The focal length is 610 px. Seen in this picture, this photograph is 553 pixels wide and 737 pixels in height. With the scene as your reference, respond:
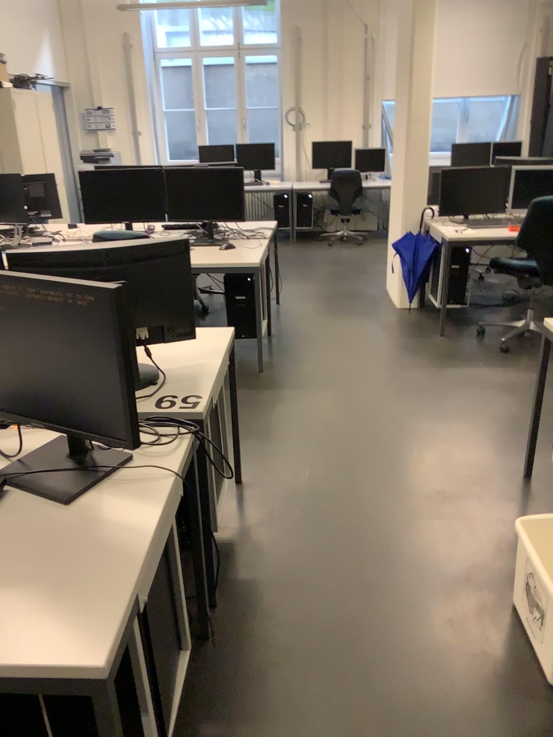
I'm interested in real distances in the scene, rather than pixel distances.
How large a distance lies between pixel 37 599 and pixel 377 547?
149 centimetres

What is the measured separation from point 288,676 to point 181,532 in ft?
1.71

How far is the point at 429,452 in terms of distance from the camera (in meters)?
2.95

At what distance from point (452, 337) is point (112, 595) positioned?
12.7 feet

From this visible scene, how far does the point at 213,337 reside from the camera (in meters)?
2.38

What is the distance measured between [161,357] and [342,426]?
1.36 meters

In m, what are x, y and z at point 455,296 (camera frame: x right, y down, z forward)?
(1.39, -0.50, 4.73)

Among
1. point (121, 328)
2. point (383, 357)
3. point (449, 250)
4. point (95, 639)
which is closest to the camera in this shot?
point (95, 639)

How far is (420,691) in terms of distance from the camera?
1719 millimetres

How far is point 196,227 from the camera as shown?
4289 mm

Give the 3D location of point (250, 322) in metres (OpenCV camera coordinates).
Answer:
(-0.17, -0.26, 4.12)

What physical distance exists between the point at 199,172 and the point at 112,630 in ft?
12.0

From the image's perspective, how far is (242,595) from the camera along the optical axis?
6.85 feet

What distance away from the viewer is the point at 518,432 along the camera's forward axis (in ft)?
10.1

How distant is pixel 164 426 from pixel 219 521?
92 cm

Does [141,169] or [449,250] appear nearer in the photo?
[141,169]

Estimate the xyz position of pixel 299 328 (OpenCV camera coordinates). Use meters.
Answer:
(0.19, -0.25, 4.81)

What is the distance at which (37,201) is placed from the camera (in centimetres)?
431

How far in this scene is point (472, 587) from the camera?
2.08 meters

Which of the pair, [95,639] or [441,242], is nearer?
[95,639]

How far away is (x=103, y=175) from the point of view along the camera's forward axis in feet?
13.8

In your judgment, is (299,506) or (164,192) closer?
(299,506)

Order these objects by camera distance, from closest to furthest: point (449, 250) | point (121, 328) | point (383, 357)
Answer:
1. point (121, 328)
2. point (383, 357)
3. point (449, 250)
